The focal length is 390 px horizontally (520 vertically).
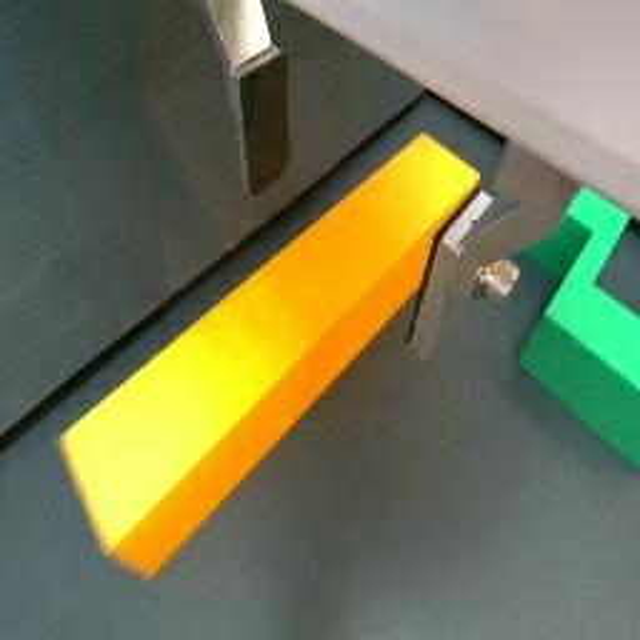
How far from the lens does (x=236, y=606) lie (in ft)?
0.463

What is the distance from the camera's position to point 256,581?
0.476 feet

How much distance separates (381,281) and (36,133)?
152 millimetres

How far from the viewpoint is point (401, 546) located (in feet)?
0.496

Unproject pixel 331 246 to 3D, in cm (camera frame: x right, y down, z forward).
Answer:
(0.8, -2.5, 17.3)

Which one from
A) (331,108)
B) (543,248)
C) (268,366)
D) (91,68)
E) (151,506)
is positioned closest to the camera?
(151,506)

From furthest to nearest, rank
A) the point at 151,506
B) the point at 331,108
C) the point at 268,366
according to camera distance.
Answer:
the point at 331,108 > the point at 268,366 > the point at 151,506

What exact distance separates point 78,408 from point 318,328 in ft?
0.372

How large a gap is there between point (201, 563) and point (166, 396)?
51 millimetres

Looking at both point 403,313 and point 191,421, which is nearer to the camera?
point 191,421

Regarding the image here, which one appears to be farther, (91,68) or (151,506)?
(91,68)

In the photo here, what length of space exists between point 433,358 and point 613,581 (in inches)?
3.64

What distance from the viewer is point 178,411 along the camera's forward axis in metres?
0.136

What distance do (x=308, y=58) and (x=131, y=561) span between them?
8.33 inches

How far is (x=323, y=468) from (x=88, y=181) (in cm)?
14.0

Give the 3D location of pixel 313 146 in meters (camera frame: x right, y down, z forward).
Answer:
(0.001, -0.080, 0.236)

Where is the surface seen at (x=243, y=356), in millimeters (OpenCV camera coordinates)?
(-26, 9, 146)

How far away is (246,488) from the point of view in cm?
16.1

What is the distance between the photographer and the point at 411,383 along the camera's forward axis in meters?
0.184

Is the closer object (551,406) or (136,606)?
(136,606)

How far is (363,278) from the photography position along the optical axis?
0.165 m

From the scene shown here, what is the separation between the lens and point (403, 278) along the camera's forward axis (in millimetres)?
187

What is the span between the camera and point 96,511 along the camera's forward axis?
4.71 inches
